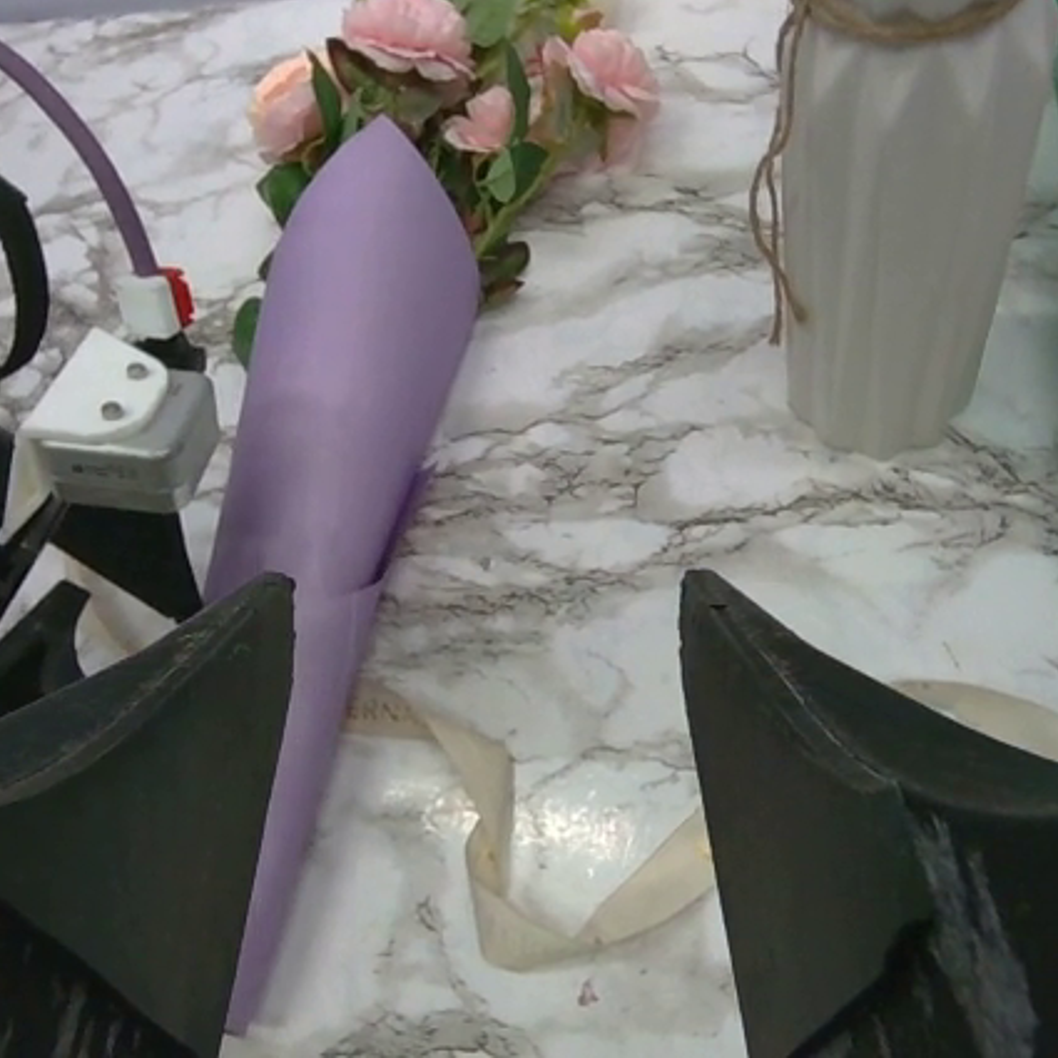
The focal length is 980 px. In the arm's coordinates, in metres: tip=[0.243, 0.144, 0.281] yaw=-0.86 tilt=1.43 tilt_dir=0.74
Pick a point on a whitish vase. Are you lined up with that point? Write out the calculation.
Whitish vase: pixel (904, 168)
Where the gripper would land if lowered vertically: (677, 878)
Offset right in the picture ≈ 0.104 m
Offset up in the picture ≈ 0.167 m
Picture right, in the arm's axes = (cos(yaw), sin(yaw)) = (cos(-0.86), sin(-0.86)) = (0.652, -0.758)
Picture up, in the arm's axes = (-sin(yaw), cos(yaw)) = (0.758, 0.652)
Move = offset right · picture right + offset up · picture up = 0.104 · (0.652, -0.758) + 0.167 · (0.758, 0.652) = (0.194, 0.030) m
New position = tip + move = (0.243, 0.144) + (0.194, 0.030) = (0.437, 0.174) m
Distance to move = √(0.194² + 0.030²) = 0.196 m
Lined up (within 0.02 m)? 0.196 ≥ 0.02, so no
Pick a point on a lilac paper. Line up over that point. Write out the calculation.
Lilac paper: pixel (369, 312)
Where the gripper would land if lowered vertically: (677, 878)
Offset right in the picture ≈ -0.109 m
Offset up in the picture ≈ 0.234 m
Picture right, in the arm's axes = (cos(yaw), sin(yaw)) = (cos(-0.86), sin(-0.86)) = (0.652, -0.758)
Picture up, in the arm's axes = (-sin(yaw), cos(yaw)) = (0.758, 0.652)
Move = offset right · picture right + offset up · picture up = -0.109 · (0.652, -0.758) + 0.234 · (0.758, 0.652) = (0.106, 0.235) m
New position = tip + move = (0.243, 0.144) + (0.106, 0.235) = (0.349, 0.379) m
Distance to move = √(0.106² + 0.235²) = 0.258 m
Already lined up (within 0.02 m)? 0.258 ≥ 0.02, so no
